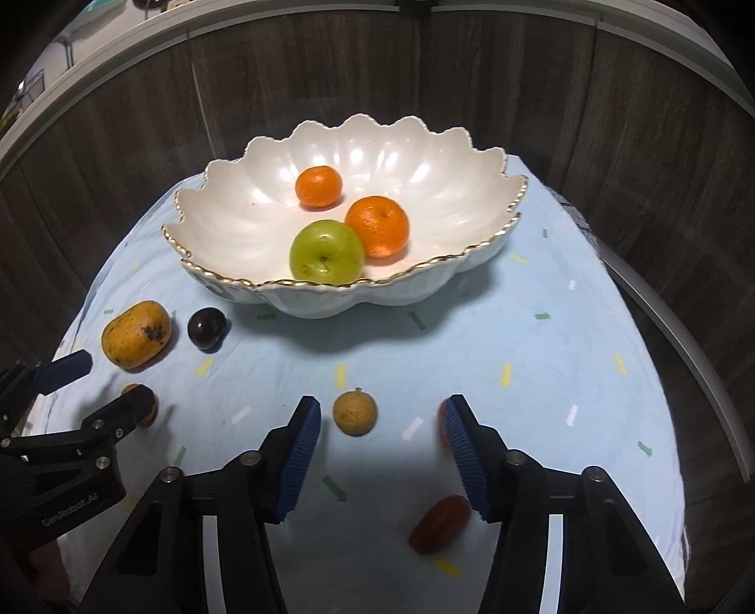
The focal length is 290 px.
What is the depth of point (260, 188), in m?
0.27
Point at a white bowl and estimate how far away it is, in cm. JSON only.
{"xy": [227, 227], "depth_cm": 22.5}
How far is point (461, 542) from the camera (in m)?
0.10
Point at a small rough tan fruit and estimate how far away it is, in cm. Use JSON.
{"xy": [355, 411], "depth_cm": 13.2}
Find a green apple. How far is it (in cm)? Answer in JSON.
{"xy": [327, 253], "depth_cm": 16.1}
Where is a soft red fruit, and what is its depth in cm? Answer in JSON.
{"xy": [440, 524], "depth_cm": 10.2}
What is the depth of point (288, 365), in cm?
16.7
